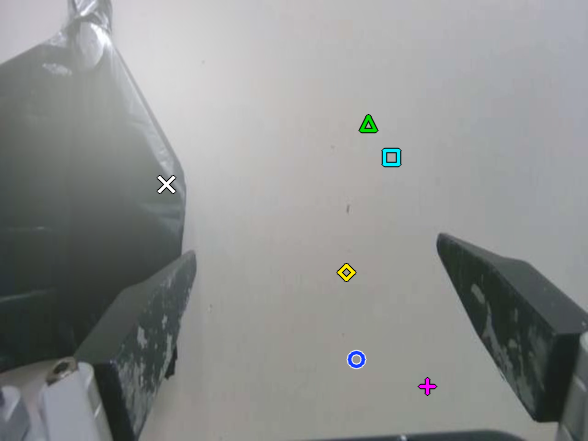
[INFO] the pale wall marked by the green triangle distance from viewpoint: 20.9 inches
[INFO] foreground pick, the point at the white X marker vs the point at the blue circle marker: the point at the white X marker
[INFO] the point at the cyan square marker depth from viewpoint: 21.3 inches
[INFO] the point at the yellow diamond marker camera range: 21.5 inches
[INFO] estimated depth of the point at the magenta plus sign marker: 23.0 inches
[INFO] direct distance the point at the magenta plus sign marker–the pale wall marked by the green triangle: 15.8 inches
